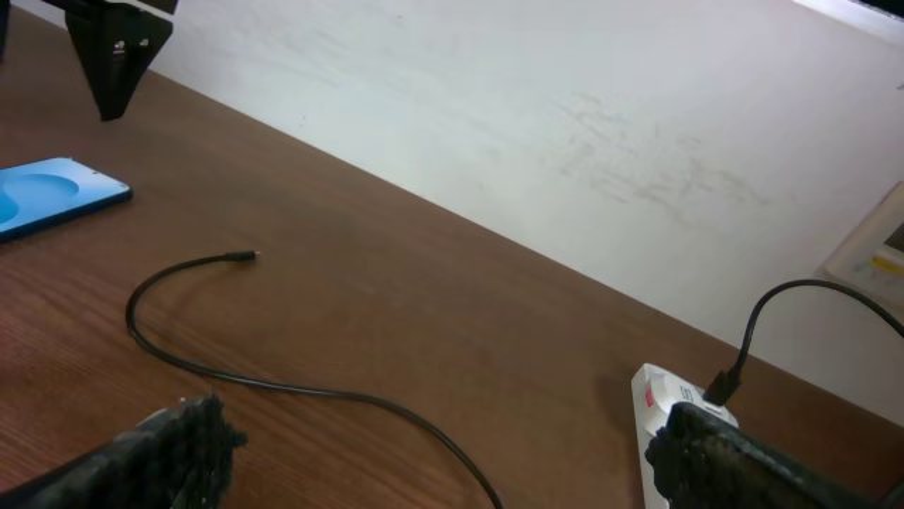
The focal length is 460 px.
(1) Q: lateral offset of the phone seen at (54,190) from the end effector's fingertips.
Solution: Left: 0.317 meters
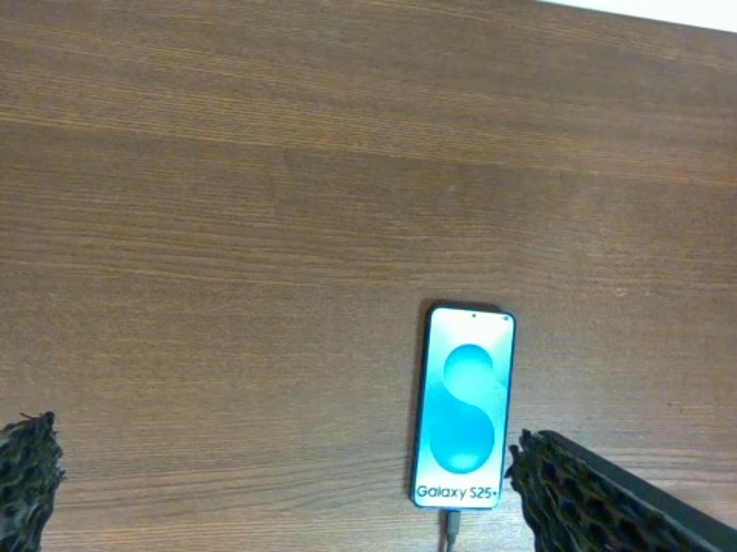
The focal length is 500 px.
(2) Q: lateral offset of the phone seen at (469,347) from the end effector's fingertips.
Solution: Right: 0.137 meters
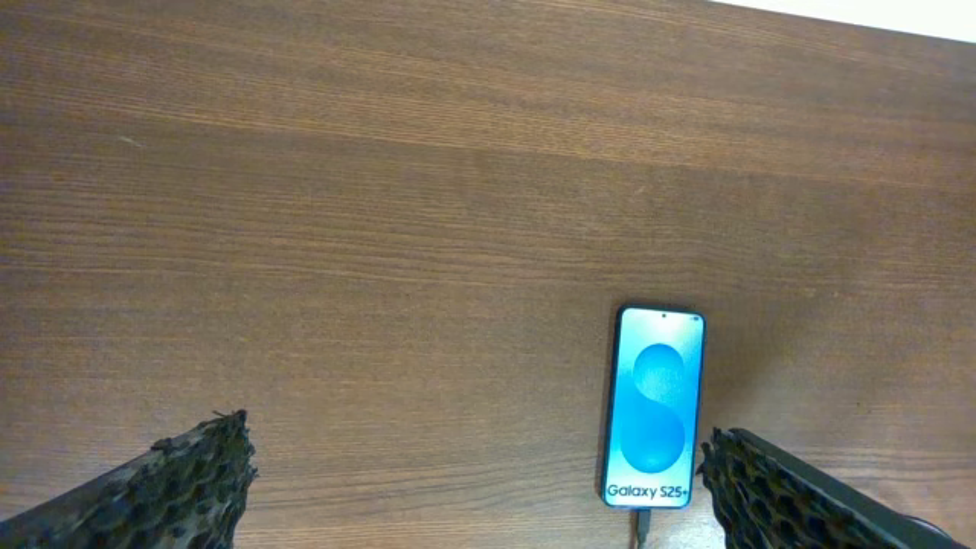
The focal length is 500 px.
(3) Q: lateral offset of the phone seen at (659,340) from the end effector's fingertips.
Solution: Right: 0.137 meters
